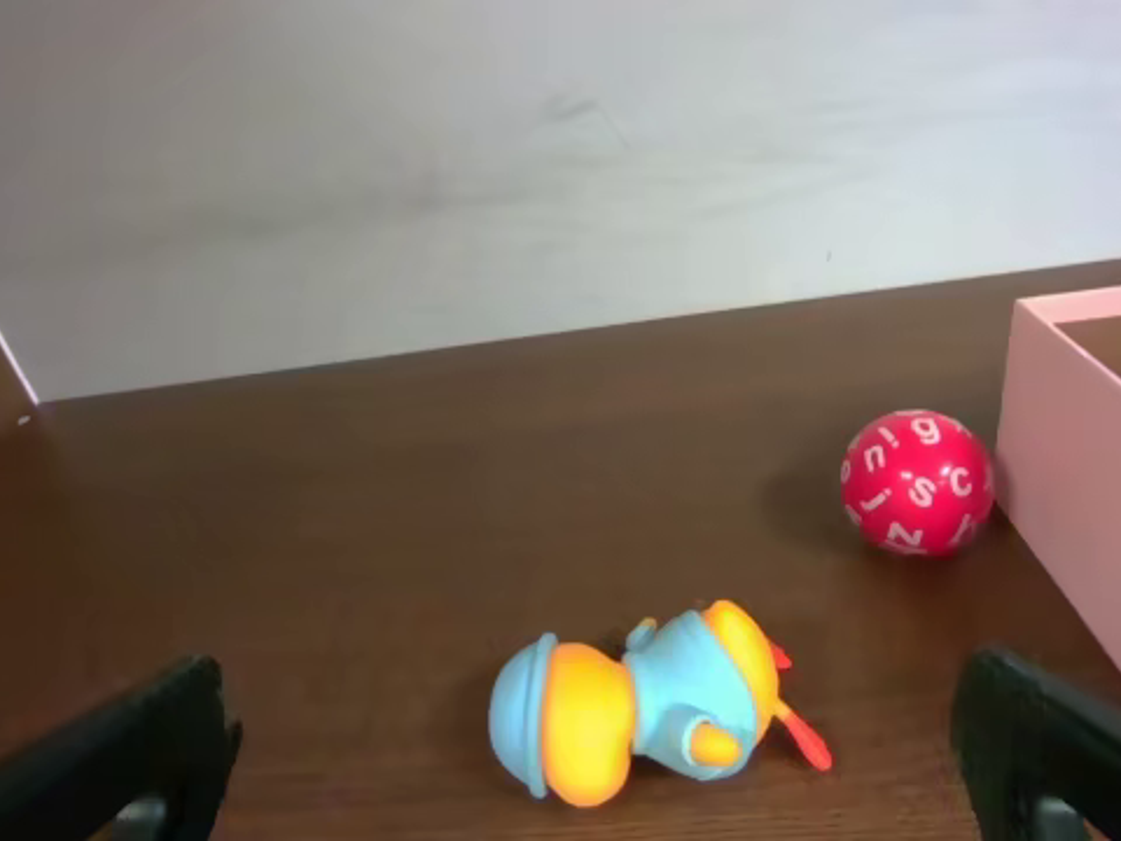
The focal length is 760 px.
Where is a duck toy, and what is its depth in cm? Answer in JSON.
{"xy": [678, 704], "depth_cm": 24.9}
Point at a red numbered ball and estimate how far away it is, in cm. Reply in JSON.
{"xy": [916, 466], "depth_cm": 31.8}
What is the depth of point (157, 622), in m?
0.39
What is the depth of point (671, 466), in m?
0.44
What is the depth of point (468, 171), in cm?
58.3
